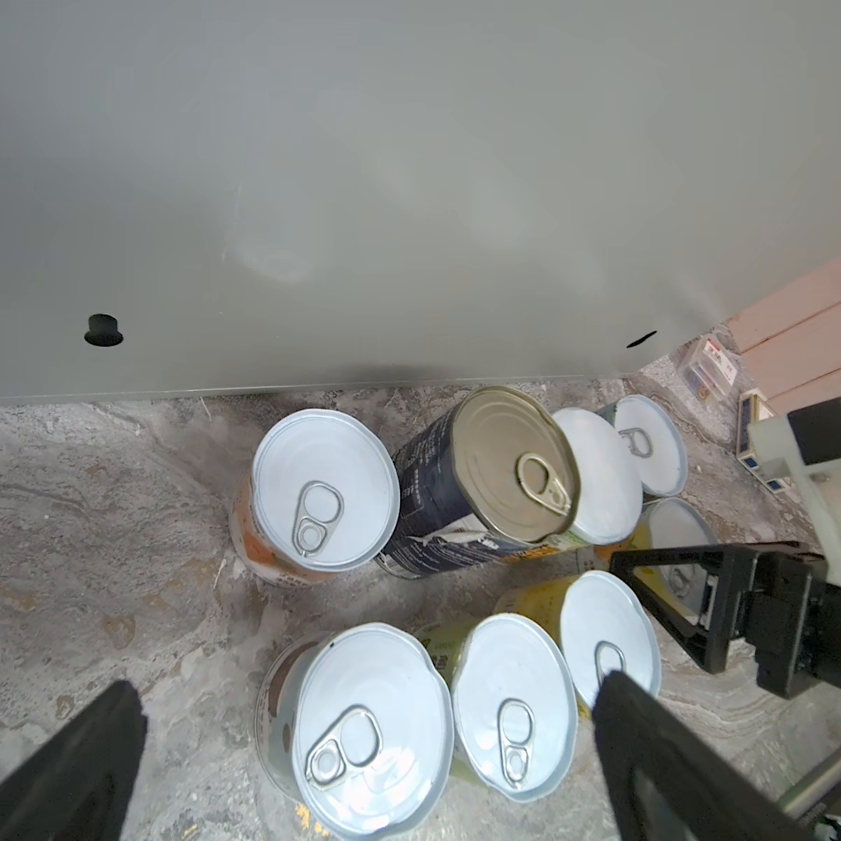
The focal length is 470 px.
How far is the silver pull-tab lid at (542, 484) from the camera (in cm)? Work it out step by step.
Physical size ≈ 3.5 cm
Edge pixels: (517, 459), (570, 511)
Size in the image = √((570 − 517)² + (511 − 459)²) = 74 px
Depth = focal length × physical size / size in the image = 470 × 3.5 / 74 = 22.2 cm
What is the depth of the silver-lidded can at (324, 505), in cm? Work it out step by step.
Physical size ≈ 7.2 cm
Edge pixels: (249, 471), (390, 535)
Size in the image = √((390 − 249)² + (535 − 471)²) = 155 px
Depth = focal length × physical size / size in the image = 470 × 7.2 / 155 = 21.8 cm
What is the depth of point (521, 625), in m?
0.244
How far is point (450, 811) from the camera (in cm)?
25.6
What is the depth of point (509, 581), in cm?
32.6
